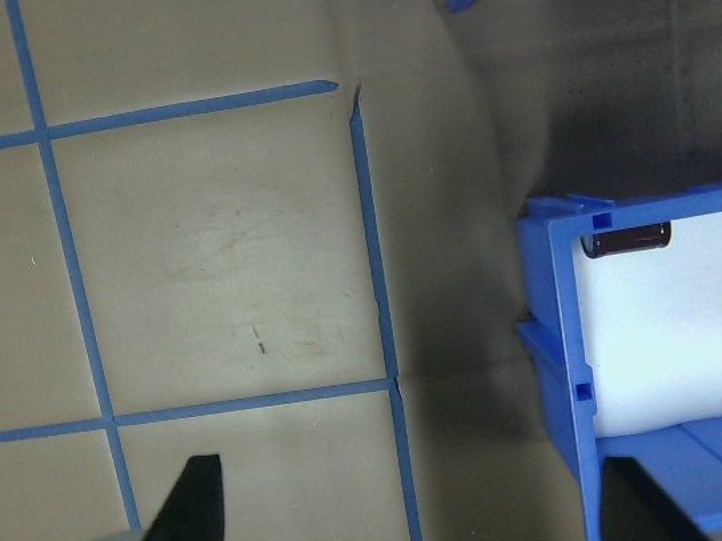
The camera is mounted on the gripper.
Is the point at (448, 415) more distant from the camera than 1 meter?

No

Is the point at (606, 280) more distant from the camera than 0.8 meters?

No

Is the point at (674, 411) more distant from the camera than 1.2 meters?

No

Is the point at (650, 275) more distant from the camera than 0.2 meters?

Yes

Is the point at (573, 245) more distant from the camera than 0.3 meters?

Yes

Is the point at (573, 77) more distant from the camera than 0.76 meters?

No

